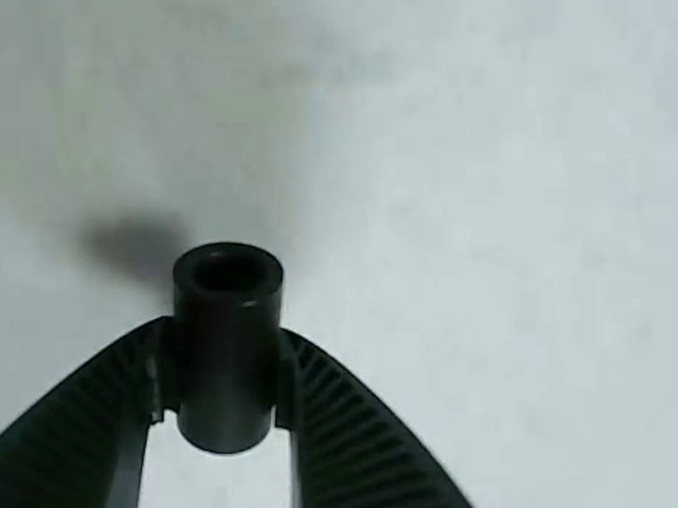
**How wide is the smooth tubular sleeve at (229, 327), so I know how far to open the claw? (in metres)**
roughly 0.02m

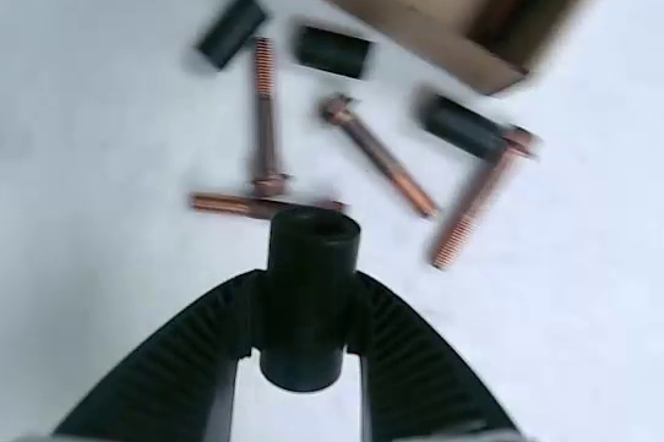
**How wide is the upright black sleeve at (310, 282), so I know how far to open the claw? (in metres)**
roughly 0.02m

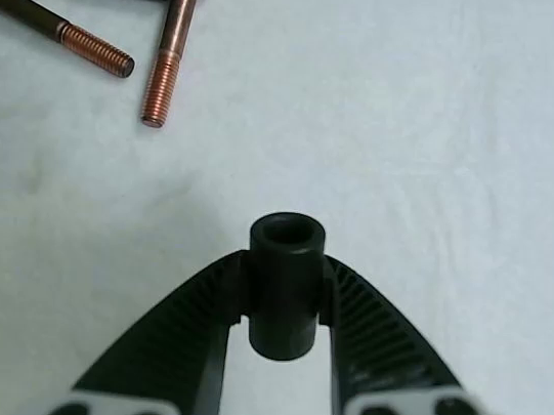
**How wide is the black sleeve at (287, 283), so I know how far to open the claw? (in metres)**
roughly 0.02m

